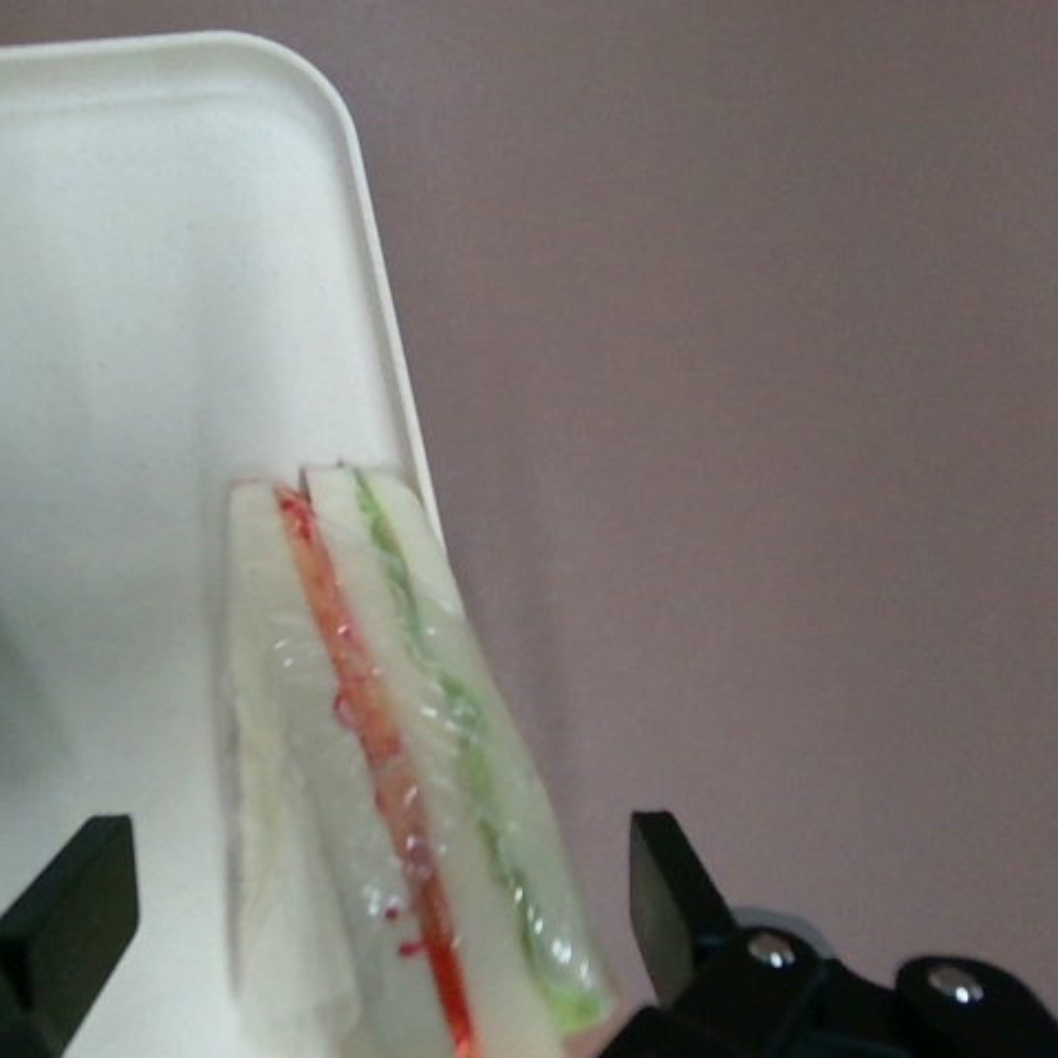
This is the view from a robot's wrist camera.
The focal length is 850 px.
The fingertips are 79 millimeters off the table.
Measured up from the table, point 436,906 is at 77 millimeters.
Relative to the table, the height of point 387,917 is 77 millimeters.
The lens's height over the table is 236 millimeters.
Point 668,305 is 0 millimeters above the table.
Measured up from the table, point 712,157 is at 0 millimeters.
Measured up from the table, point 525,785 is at 64 millimeters.
